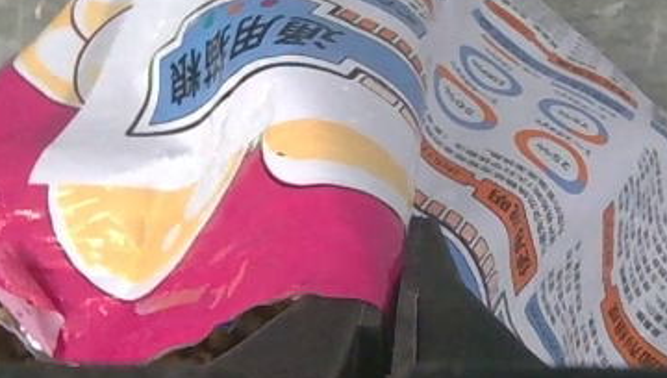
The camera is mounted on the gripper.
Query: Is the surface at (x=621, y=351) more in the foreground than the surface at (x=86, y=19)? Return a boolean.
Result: false
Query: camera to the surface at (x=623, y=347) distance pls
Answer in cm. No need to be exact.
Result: 23
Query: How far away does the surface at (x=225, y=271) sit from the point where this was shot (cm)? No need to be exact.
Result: 14
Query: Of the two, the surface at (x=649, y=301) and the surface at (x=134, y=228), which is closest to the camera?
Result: surface at (x=134, y=228)
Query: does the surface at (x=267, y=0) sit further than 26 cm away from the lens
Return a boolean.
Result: false
